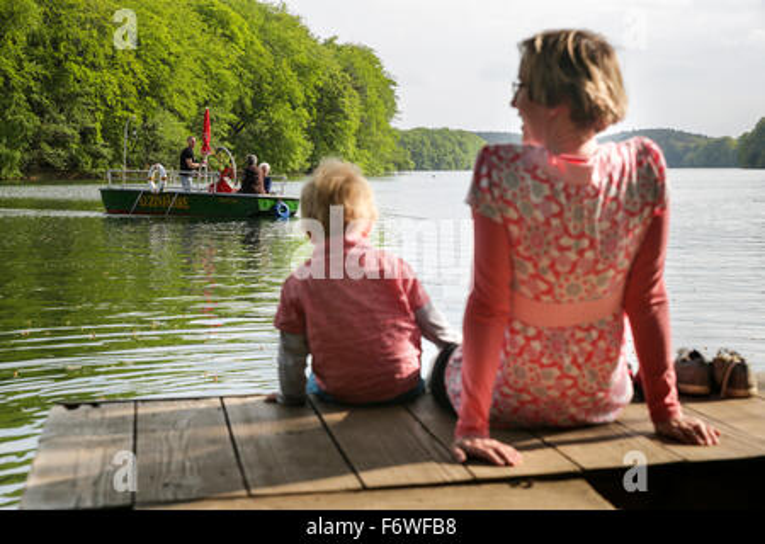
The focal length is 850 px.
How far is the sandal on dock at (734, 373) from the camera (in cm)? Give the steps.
Edges: (733, 350), (733, 398)
Real size ≈ 17.5 cm
Apparent size = 398 − 350 = 48 px
Depth = focal length × real size / apparent size = 850 × 17.5 / 48 = 309.9 cm
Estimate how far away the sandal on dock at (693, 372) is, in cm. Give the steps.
Edges: (693, 348), (693, 397)
Real size ≈ 17.9 cm
Apparent size = 397 − 348 = 49 px
Depth = focal length × real size / apparent size = 850 × 17.9 / 49 = 310.5 cm
